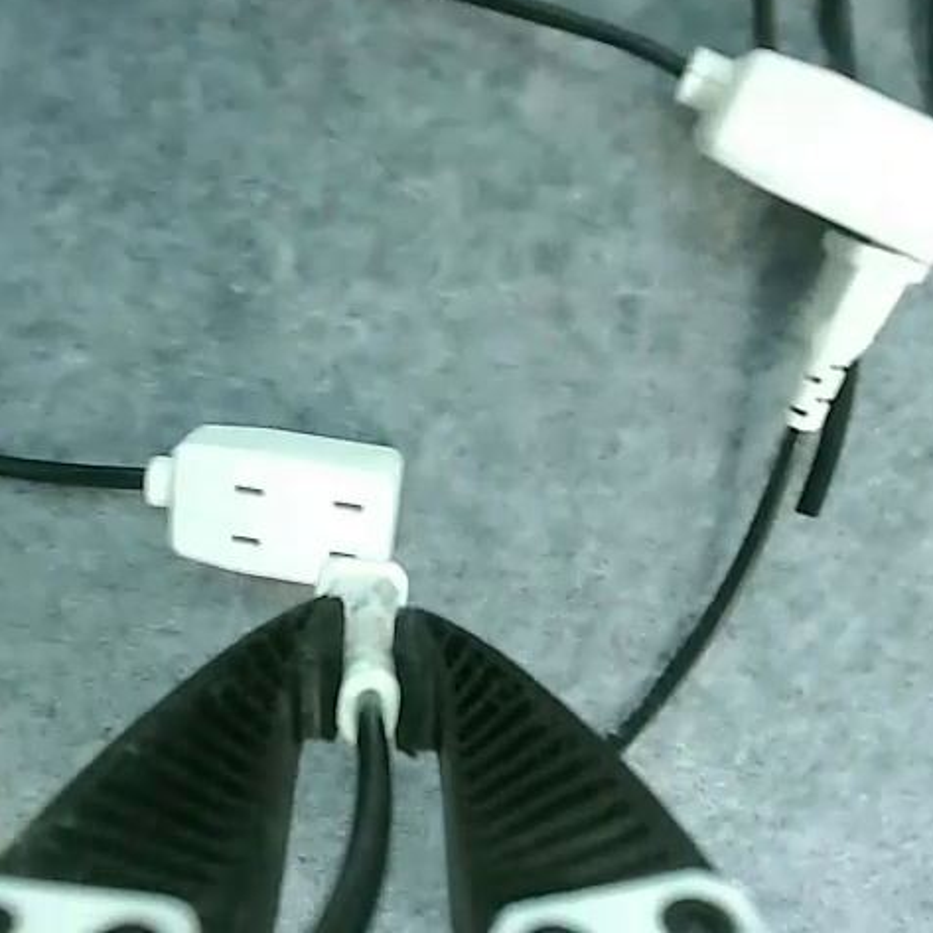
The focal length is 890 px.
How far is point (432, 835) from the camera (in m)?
0.243
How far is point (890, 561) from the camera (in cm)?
21.0
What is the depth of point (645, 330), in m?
0.193
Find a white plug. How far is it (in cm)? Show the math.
Location: (271, 503)
Edges: (144, 484), (396, 523)
Size in pixels = √((396 - 144)² + (523 - 484)²) = 255 px
Real size ≈ 5.7 cm
Depth = focal length · real size / size in pixels = 890 · 5.7 / 255 = 19.9 cm
